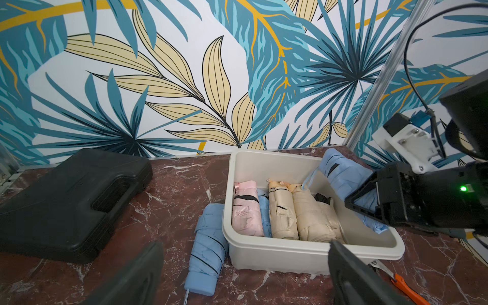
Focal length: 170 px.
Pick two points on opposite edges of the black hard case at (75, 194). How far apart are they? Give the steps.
Real span: about 25.4 cm
Edge pixels: (64, 261), (83, 149)
Apparent span = sqrt((83 - 64)^2 + (261 - 149)^2) = 114 px
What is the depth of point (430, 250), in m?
0.440
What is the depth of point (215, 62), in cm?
48.4
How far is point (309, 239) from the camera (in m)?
0.334
